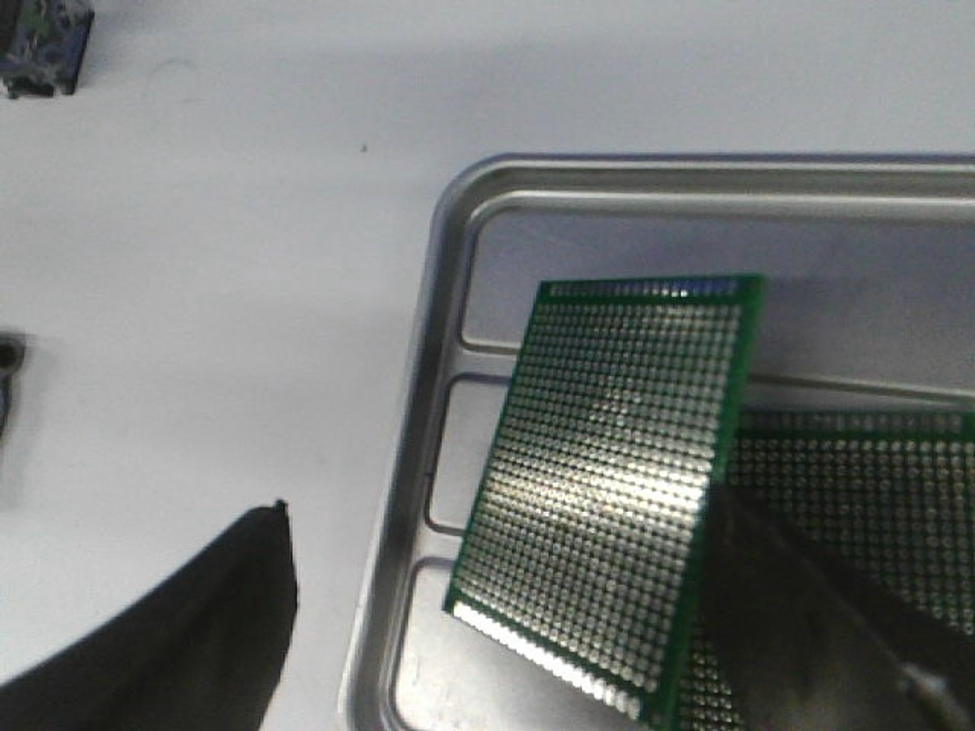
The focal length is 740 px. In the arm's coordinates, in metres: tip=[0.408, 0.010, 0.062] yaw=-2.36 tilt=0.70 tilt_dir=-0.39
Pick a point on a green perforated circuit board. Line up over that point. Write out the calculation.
Green perforated circuit board: pixel (576, 567)
Where the gripper would land: (537, 553)
Gap right in the picture: about 0.007 m
Gap up in the picture: about -0.003 m
Picture right, in the arm's axes = (cos(yaw), sin(yaw)) = (cos(-2.36), sin(-2.36)) = (-0.710, -0.704)
Picture up, in the arm's axes = (-sin(yaw), cos(yaw)) = (0.704, -0.710)
Move = gap right * picture right + gap up * picture up = 0.007 * (-0.710, -0.704) + (-0.003) * (0.704, -0.710) = (-0.007, -0.003) m
New position = tip + move = (0.408, 0.010) + (-0.007, -0.003) = (0.401, 0.007) m
Distance to move = sqrt((-0.007)^2 + (-0.003)^2) = 0.008 m
Lined up before moving (within 0.02 m)? 0.008 < 0.02, so yes
